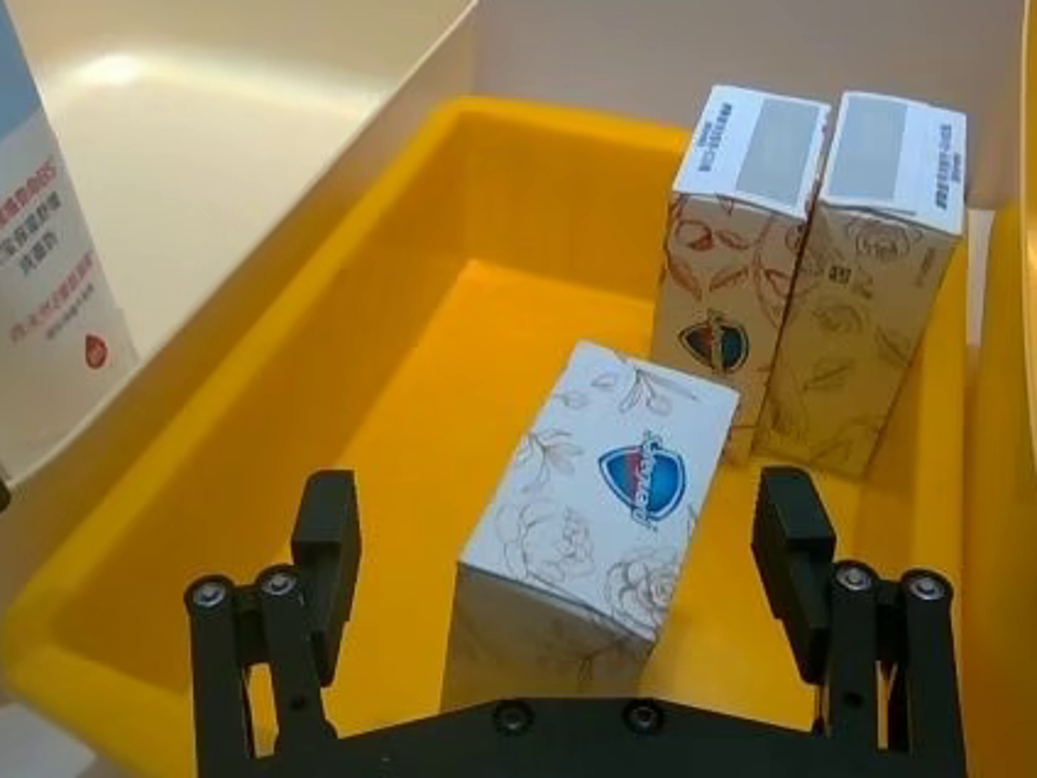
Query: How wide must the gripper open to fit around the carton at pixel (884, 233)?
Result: about 34 millimeters
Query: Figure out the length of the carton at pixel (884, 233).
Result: about 113 millimeters
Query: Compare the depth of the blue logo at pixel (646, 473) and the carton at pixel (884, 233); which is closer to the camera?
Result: the blue logo
